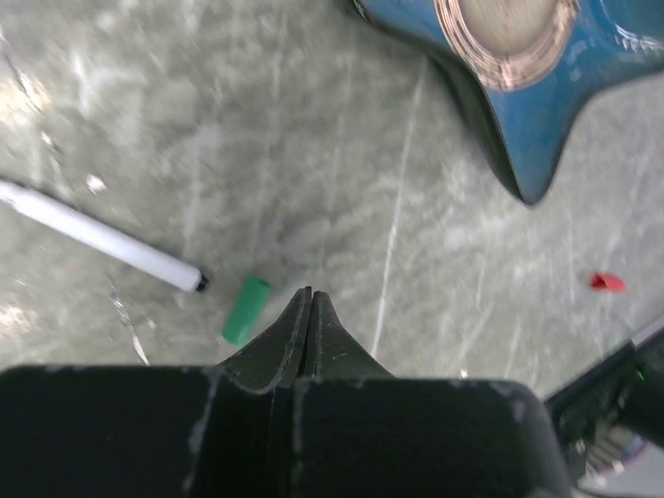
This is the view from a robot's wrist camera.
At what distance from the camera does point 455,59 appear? 6.5 inches
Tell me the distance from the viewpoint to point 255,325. 7.7 inches
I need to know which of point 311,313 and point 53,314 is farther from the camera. point 53,314
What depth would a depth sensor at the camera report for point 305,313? 4.6 inches
